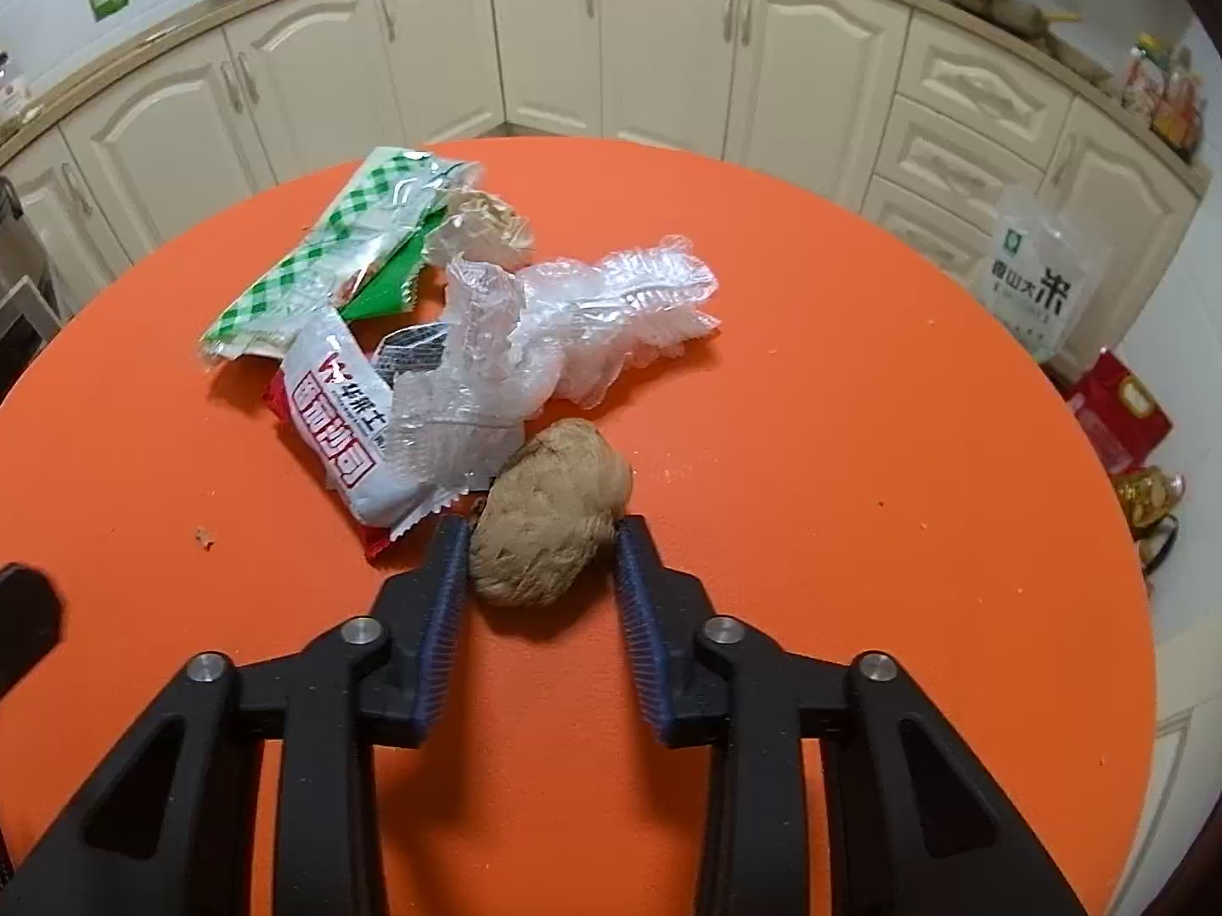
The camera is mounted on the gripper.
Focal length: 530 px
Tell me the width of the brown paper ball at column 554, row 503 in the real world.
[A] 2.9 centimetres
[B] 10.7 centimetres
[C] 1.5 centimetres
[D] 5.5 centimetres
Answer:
[A] 2.9 centimetres
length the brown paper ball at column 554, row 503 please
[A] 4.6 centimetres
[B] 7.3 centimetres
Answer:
[A] 4.6 centimetres
